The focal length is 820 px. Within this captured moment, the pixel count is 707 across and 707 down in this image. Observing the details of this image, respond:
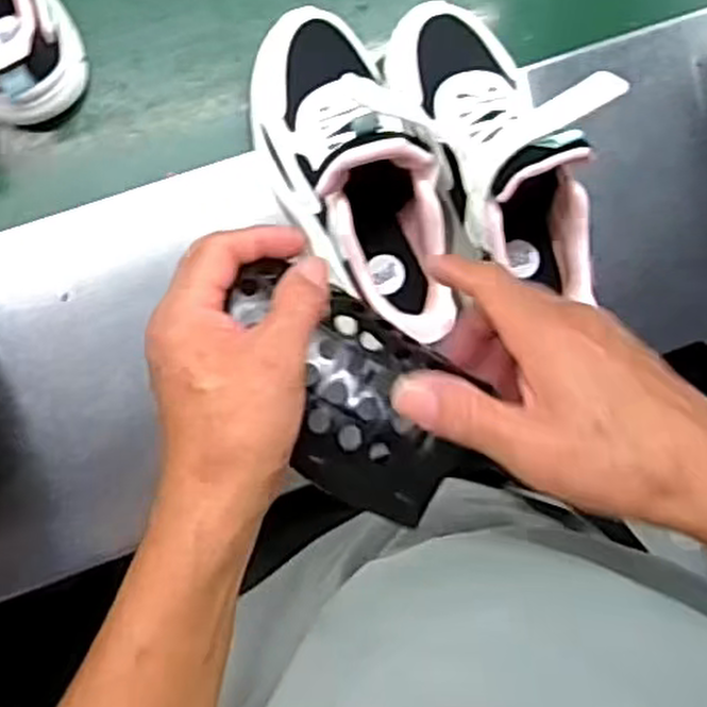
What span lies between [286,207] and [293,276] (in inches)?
7.21

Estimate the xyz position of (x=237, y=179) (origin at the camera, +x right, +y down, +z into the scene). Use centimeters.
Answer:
(-8.3, -12.6, 56.7)

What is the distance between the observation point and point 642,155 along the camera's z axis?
0.620 m

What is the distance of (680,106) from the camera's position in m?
0.620

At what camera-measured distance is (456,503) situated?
0.513m

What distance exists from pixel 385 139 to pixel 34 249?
0.266m

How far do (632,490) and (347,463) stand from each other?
0.121m

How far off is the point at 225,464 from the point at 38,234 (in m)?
0.295

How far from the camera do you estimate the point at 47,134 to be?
0.577 meters

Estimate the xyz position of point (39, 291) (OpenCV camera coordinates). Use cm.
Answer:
(-21.8, -4.5, 55.9)

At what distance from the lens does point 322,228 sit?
53.1 cm

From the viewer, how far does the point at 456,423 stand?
0.350 metres

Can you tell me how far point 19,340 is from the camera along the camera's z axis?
0.559 m

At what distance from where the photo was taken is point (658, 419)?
34.1cm

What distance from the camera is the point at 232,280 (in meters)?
0.384

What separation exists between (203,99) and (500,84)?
21.8cm

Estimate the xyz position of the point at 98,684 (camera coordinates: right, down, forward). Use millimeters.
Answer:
(-99, 122, 339)
